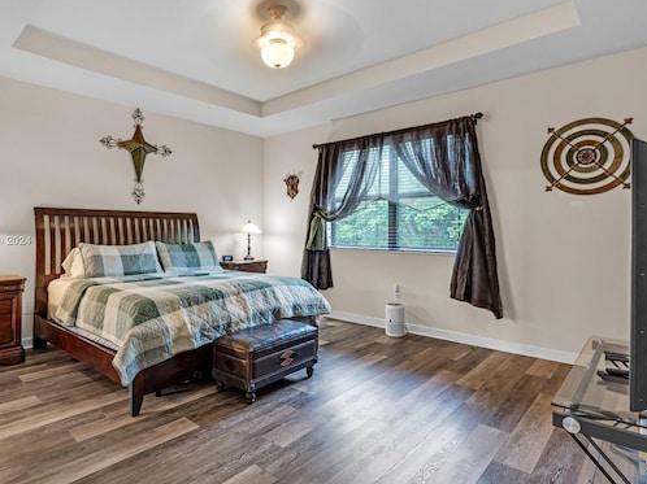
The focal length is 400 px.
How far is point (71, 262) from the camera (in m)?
3.84
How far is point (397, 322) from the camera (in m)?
4.38
